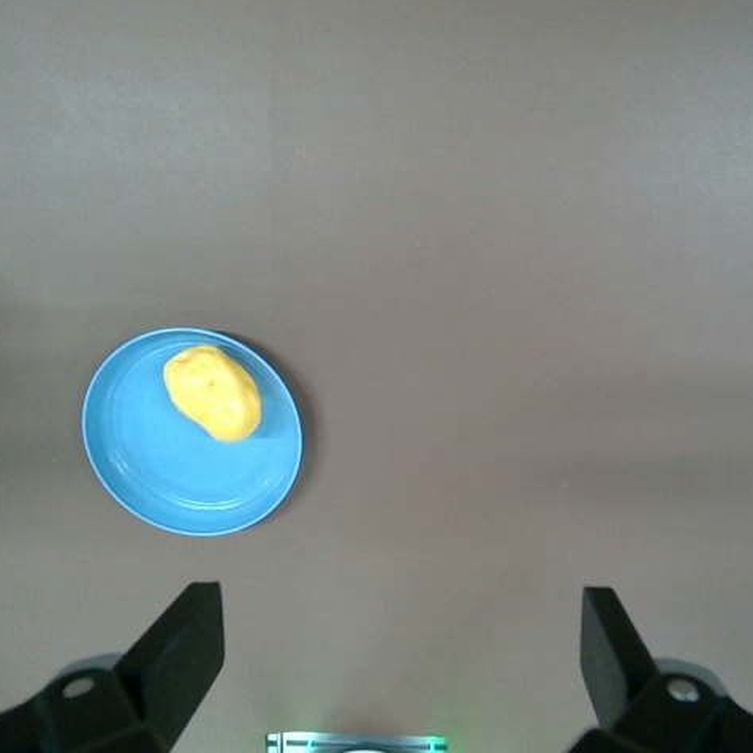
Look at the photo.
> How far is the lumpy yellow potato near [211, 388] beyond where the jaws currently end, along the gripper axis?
Still 35 centimeters.
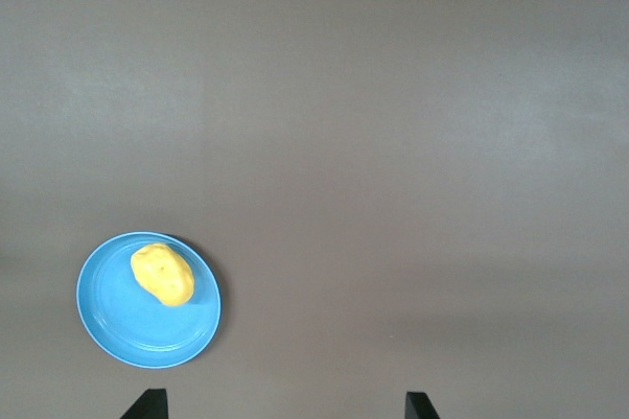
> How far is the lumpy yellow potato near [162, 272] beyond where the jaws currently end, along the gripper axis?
Still 36 centimeters.
